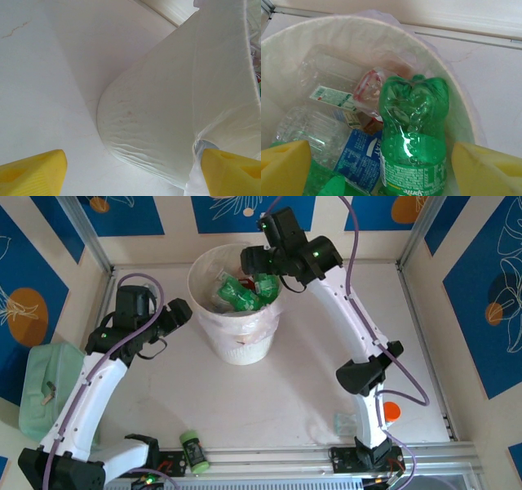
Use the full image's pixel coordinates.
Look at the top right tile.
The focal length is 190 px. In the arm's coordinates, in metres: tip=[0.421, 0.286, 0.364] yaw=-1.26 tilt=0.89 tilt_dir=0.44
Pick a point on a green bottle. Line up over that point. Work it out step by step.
Green bottle: pixel (414, 130)
Where the gripper would land: (394, 155)
Gap right in the image ≈ 0.018 m
Gap up in the image ≈ 0.019 m
Image right, in the arm's axes = (cos(yaw), sin(yaw)) = (cos(-1.26), sin(-1.26)) = (0.306, -0.952)
Image up, in the arm's axes = (-sin(yaw), cos(yaw)) = (0.952, 0.306)
Move = gap right * image right + gap up * image up = 0.018 * (0.306, -0.952) + 0.019 * (0.952, 0.306) = (0.024, -0.011) m
Target = tip + move = (0.421, 0.286) + (0.024, -0.011) = (0.445, 0.275) m
Length of the move = sqrt(0.024^2 + (-0.011)^2) = 0.026 m
Lined up to begin with (within 0.02 m)? 0.026 >= 0.02, so no
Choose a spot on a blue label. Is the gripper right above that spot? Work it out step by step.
Blue label: pixel (358, 157)
Where the gripper would land: (394, 155)
Gap right in the image ≈ -0.042 m
Gap up in the image ≈ 0.000 m
Image right, in the arm's axes = (cos(yaw), sin(yaw)) = (cos(-1.26), sin(-1.26)) = (0.306, -0.952)
Image up, in the arm's axes = (-sin(yaw), cos(yaw)) = (0.952, 0.306)
Move = gap right * image right + gap up * image up = -0.042 * (0.306, -0.952) + 0.000 * (0.952, 0.306) = (-0.013, 0.040) m
Target = tip + move = (0.421, 0.286) + (-0.013, 0.040) = (0.408, 0.326) m
Length of the move = sqrt((-0.013)^2 + 0.040^2) = 0.042 m
Lined up (within 0.02 m)? 0.042 >= 0.02, so no
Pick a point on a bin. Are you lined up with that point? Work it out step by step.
Bin: pixel (284, 64)
Where the gripper would land: (394, 155)
Gap right in the image ≈ -0.134 m
Gap up in the image ≈ 0.106 m
Image right, in the arm's axes = (cos(yaw), sin(yaw)) = (cos(-1.26), sin(-1.26)) = (0.306, -0.952)
Image up, in the arm's axes = (-sin(yaw), cos(yaw)) = (0.952, 0.306)
Move = gap right * image right + gap up * image up = -0.134 * (0.306, -0.952) + 0.106 * (0.952, 0.306) = (0.060, 0.160) m
Target = tip + move = (0.421, 0.286) + (0.060, 0.160) = (0.481, 0.446) m
Length of the move = sqrt(0.060^2 + 0.160^2) = 0.171 m
Lined up (within 0.02 m)? 0.171 >= 0.02, so no
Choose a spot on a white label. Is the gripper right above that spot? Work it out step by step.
White label: pixel (330, 96)
Where the gripper would land: (394, 155)
Gap right in the image ≈ -0.089 m
Gap up in the image ≈ 0.076 m
Image right, in the arm's axes = (cos(yaw), sin(yaw)) = (cos(-1.26), sin(-1.26)) = (0.306, -0.952)
Image up, in the arm's axes = (-sin(yaw), cos(yaw)) = (0.952, 0.306)
Move = gap right * image right + gap up * image up = -0.089 * (0.306, -0.952) + 0.076 * (0.952, 0.306) = (0.045, 0.108) m
Target = tip + move = (0.421, 0.286) + (0.045, 0.108) = (0.466, 0.394) m
Length of the move = sqrt(0.045^2 + 0.108^2) = 0.117 m
Lined up (within 0.02 m)? 0.117 >= 0.02, so no
